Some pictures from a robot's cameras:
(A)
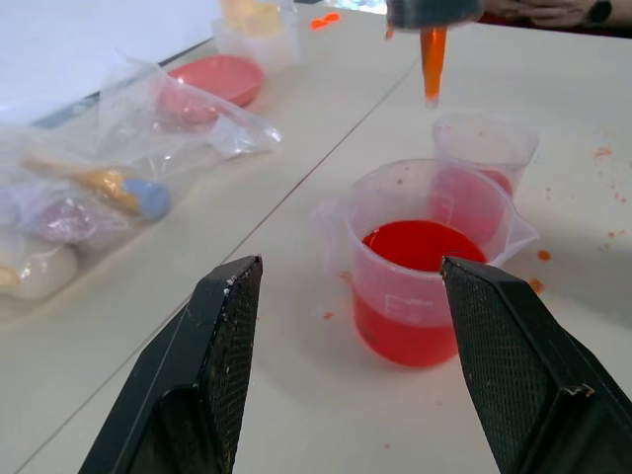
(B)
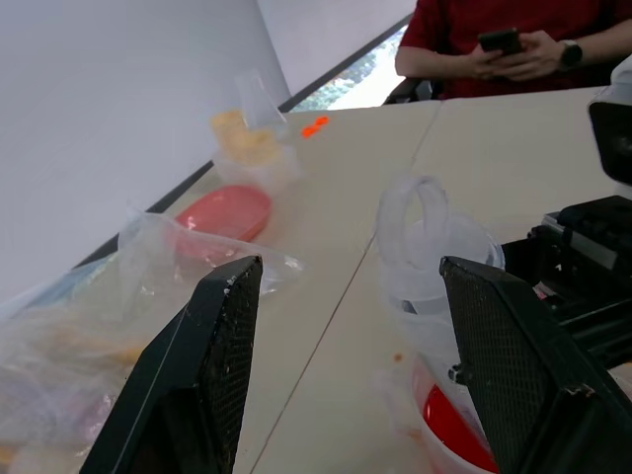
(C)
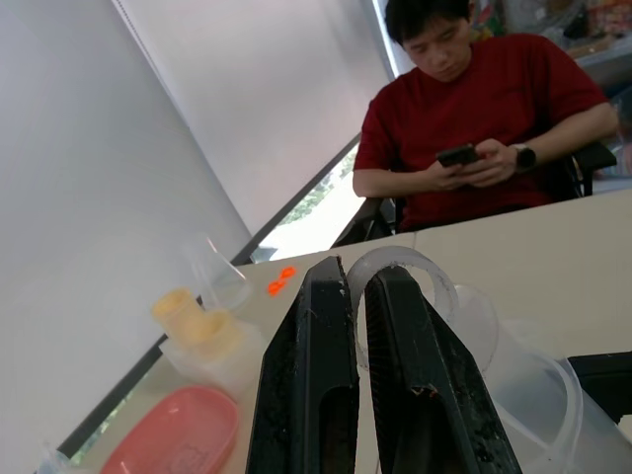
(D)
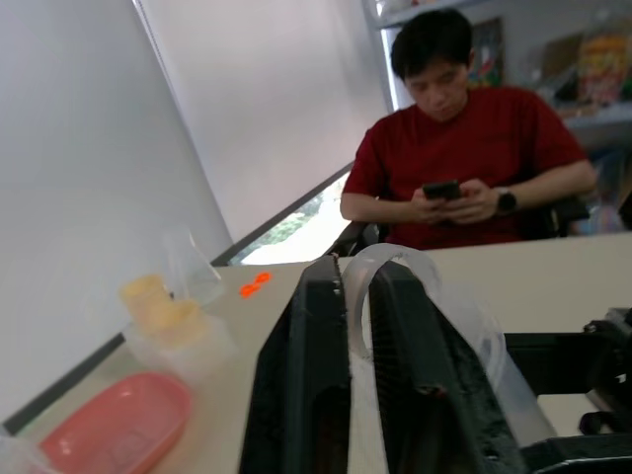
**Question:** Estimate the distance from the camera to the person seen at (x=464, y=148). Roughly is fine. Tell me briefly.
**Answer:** About 983 mm from the camera.

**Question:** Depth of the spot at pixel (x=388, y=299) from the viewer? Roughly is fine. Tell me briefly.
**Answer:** The camera is 75 mm from the spot at pixel (x=388, y=299).

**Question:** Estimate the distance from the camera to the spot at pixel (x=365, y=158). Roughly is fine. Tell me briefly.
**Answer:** About 1097 mm.

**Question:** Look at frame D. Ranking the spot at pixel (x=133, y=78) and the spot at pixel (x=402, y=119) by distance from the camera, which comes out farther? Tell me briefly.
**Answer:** I'd go with the spot at pixel (x=402, y=119).

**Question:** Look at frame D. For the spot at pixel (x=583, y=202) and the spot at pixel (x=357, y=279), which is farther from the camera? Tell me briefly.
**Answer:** I think the spot at pixel (x=583, y=202).

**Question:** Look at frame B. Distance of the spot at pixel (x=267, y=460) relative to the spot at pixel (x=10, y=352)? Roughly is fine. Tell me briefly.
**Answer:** Somewhere around 262 mm.

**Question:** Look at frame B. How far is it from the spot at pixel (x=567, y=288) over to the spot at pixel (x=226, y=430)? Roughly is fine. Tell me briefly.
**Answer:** Roughly 149 mm.

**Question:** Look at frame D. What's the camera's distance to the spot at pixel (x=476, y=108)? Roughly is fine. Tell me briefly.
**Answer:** Around 994 mm.

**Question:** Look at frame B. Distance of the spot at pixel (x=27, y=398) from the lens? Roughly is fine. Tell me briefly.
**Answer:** Looks like 310 mm.

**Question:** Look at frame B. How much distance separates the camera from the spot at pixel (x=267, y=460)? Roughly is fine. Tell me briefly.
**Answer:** Close to 285 mm.

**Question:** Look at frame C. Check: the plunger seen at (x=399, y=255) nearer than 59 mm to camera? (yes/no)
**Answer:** no

